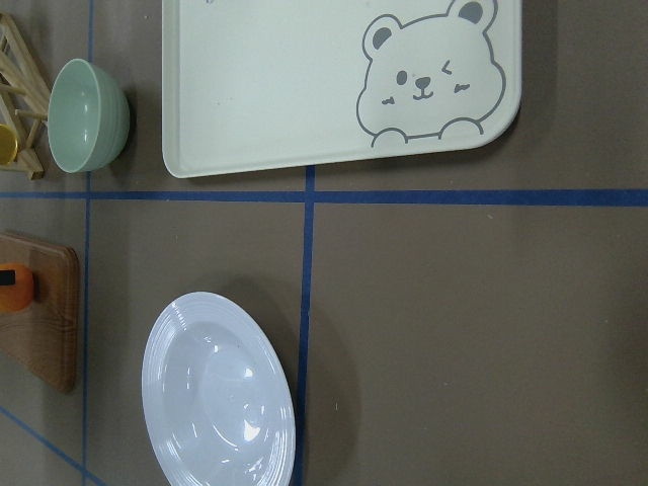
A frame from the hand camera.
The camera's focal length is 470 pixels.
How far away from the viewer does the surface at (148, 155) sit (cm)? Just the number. 56.0
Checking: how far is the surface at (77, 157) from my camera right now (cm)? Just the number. 59.5
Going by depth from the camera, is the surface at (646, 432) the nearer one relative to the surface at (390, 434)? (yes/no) Yes.
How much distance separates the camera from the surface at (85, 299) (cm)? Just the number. 66.1
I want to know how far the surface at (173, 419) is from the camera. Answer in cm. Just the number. 49.6
